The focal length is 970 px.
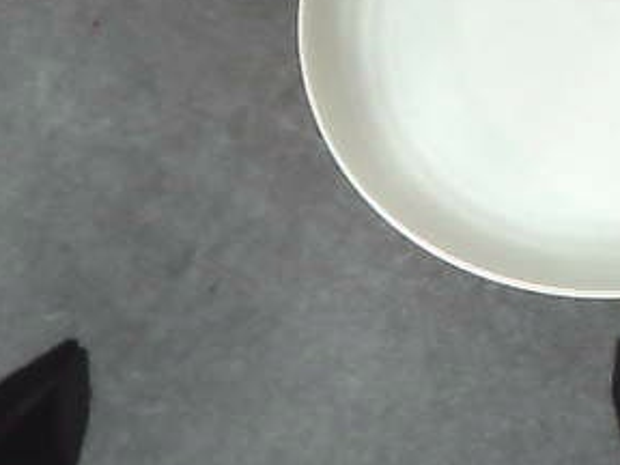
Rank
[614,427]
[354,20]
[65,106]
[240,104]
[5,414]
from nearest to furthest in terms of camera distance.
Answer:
[5,414], [614,427], [354,20], [240,104], [65,106]

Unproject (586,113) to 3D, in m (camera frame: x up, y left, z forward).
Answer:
(0.038, -0.089, 0.308)

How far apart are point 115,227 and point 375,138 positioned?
0.11m

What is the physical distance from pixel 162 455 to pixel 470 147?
14.7 centimetres

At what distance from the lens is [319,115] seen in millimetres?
323

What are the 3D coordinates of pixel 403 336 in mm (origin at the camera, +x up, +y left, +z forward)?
(-34, -30, 318)

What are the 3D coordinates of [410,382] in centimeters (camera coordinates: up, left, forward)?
(-4.7, -3.2, 31.4)

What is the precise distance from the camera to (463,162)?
319mm

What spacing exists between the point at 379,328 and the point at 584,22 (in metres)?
0.12

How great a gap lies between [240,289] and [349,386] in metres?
0.05

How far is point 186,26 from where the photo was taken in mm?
377

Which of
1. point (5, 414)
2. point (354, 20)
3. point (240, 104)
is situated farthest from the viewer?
point (240, 104)

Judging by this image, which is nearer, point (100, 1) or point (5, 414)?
point (5, 414)

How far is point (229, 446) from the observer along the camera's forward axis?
1.089 feet

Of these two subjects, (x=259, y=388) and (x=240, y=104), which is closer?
(x=259, y=388)

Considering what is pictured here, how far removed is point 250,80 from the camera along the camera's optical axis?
0.36m

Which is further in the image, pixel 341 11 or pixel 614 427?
pixel 341 11

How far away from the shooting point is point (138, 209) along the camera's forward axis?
1.201 ft

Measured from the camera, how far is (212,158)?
36.0 cm

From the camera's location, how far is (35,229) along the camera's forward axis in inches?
15.03

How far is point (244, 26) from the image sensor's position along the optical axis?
1.205 feet

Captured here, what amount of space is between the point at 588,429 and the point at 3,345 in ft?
0.70

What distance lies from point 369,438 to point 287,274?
0.06m
